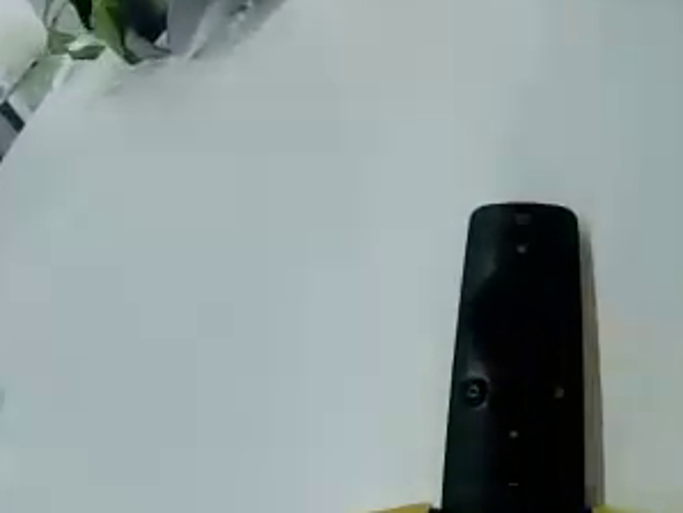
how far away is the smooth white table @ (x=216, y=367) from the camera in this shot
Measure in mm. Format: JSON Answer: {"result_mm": 211}
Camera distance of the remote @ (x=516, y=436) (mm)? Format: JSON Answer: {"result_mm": 107}
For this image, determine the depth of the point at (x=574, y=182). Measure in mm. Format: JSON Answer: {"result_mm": 172}
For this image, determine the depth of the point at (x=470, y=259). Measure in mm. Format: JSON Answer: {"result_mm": 141}
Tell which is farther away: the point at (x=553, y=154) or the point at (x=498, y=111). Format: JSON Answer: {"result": "point at (x=498, y=111)"}
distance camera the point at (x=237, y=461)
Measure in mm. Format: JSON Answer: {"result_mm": 181}
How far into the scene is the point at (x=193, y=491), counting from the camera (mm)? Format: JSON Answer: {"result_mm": 185}
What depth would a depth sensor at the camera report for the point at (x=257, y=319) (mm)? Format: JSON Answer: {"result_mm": 213}
